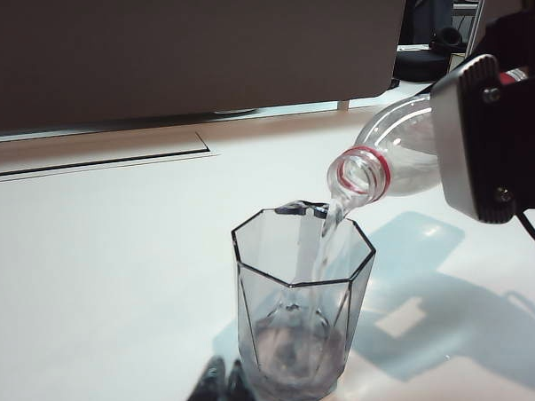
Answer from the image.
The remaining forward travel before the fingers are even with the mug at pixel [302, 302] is 9.2 cm.
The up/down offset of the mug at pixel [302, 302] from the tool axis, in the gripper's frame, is 5.8 cm down.
